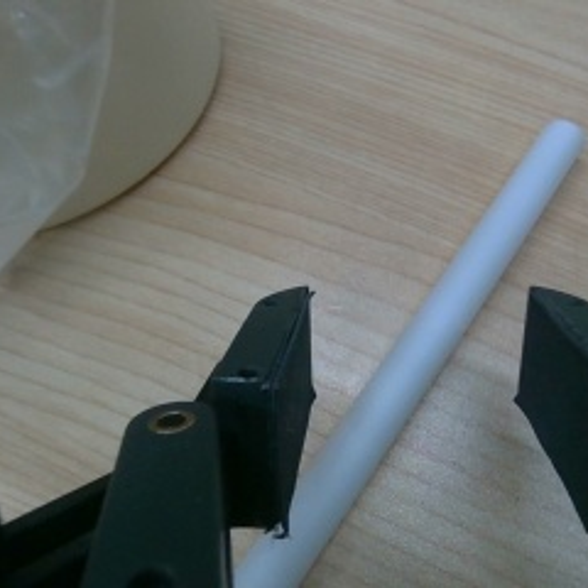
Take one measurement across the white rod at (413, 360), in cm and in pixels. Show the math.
Actual size ≈ 1.2 cm
Endpoints: (394, 347), (434, 375)
Size in the image = √((434 - 394)² + (375 - 347)²) = 49 px
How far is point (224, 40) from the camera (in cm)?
18.5
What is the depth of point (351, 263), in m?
0.147
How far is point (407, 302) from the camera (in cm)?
14.1
